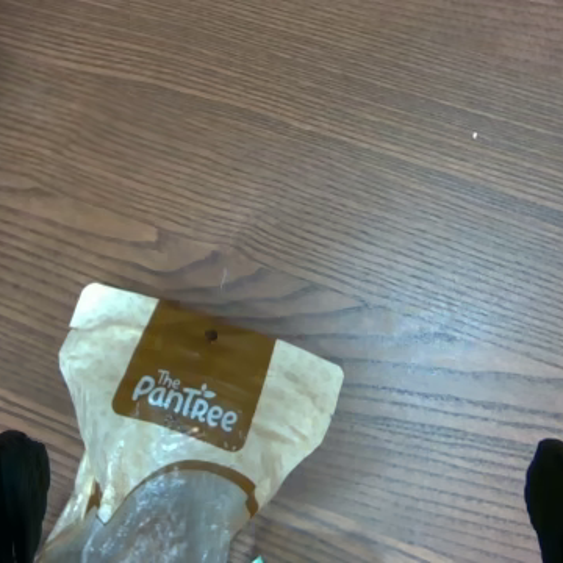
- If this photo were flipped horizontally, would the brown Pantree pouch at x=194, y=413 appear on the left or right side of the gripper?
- Right.
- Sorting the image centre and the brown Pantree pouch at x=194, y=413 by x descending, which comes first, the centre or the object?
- The centre.
